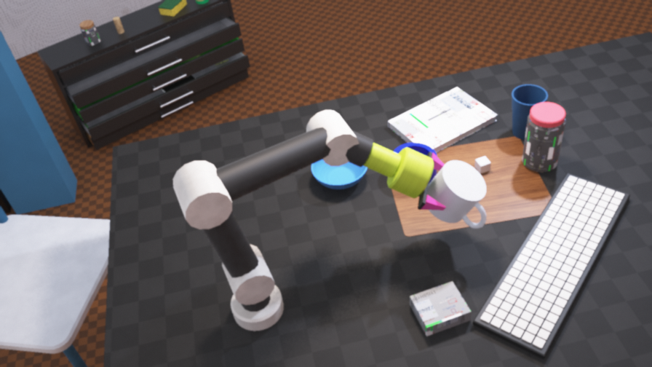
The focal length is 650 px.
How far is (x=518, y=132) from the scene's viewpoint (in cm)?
146.8

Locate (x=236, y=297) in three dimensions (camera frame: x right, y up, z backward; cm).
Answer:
(-15.2, -19.4, -110.6)

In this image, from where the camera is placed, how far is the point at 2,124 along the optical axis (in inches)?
93.27

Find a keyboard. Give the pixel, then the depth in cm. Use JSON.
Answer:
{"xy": [551, 265], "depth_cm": 120.0}

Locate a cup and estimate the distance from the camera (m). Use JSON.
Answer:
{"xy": [523, 109], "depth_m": 1.410}

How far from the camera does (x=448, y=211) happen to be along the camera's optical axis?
1195mm

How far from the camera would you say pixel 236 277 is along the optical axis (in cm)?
110.1

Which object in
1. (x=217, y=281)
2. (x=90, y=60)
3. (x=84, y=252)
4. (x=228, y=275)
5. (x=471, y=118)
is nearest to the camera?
(x=228, y=275)

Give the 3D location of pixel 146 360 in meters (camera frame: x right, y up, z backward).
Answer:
(-0.321, -0.317, -1.163)

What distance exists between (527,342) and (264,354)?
1.484ft

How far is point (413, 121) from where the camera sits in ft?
5.041

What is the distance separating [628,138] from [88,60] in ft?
6.972

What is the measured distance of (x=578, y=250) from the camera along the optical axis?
121.9 centimetres

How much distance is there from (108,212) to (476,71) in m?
1.630

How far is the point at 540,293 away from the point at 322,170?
1.771 feet

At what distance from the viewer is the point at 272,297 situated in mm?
1191

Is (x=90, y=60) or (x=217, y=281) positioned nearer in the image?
(x=217, y=281)

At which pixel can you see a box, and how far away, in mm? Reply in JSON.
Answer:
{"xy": [439, 308], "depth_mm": 1146}

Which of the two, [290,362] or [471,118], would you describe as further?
[471,118]

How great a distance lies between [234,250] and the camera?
1049mm

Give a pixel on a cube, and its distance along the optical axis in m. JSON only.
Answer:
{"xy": [482, 164], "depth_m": 1.397}
